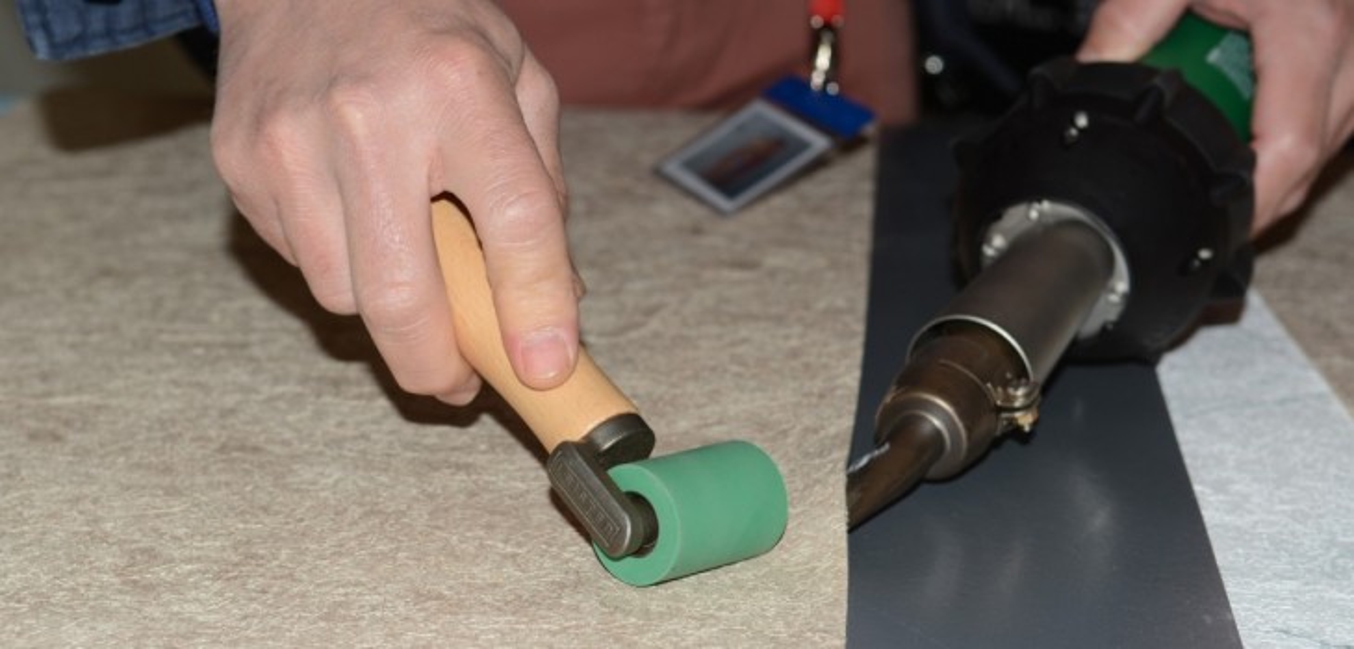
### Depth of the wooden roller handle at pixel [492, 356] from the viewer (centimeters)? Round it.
66cm

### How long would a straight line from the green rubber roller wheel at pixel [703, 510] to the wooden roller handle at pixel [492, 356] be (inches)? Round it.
3in

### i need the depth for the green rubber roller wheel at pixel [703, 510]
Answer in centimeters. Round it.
64cm

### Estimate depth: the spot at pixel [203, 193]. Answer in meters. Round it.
0.93m

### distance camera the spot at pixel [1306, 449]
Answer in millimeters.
745mm

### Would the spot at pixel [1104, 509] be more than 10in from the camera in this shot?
yes

